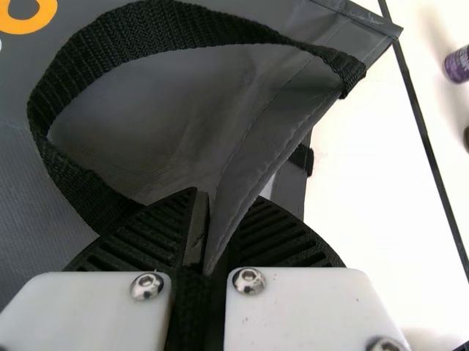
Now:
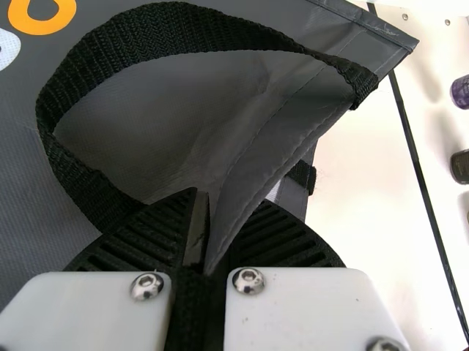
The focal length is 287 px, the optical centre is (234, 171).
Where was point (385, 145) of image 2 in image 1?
[389, 119]
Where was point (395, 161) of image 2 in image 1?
[401, 136]
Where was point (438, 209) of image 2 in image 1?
[450, 185]
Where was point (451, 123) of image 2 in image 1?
[465, 93]
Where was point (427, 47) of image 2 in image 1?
[437, 11]
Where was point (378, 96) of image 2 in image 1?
[381, 68]
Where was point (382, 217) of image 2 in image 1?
[387, 195]
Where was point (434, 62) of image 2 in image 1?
[445, 28]
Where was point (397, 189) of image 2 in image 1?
[403, 165]
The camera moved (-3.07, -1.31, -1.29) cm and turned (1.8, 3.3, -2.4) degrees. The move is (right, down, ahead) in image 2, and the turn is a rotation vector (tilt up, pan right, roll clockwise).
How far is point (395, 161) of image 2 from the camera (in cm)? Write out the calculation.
Match in image 1: (401, 136)
Lens distortion: small
Without the rotation = (401, 136) rotated by (-1.8, -3.3, 2.4) degrees = (380, 152)
Parallax in x = 380 - 395 = -15 px
Pixels from centre = 380 - 234 = 146 px
Depth = (focal length * move right - pixels from centre * move ahead) / parallax = (287 * (-3.07) - 146 * (-1.29)) / (-15) = (-881.09 - (-188.34)) / (-15) = -692.75 / (-15) = 46.2 cm
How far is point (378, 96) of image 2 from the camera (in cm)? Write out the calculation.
Match in image 1: (381, 68)
Lens distortion: small
Without the rotation = (381, 68) rotated by (-1.8, -3.3, 2.4) degrees = (363, 86)
Parallax in x = 363 - 378 = -15 px
Pixels from centre = 363 - 234 = 129 px
Depth = (focal length * move right - pixels from centre * move ahead) / parallax = (287 * (-3.07) - 129 * (-1.29)) / (-15) = (-881.09 - (-166.41)) / (-15) = -714.68 / (-15) = 47.6 cm
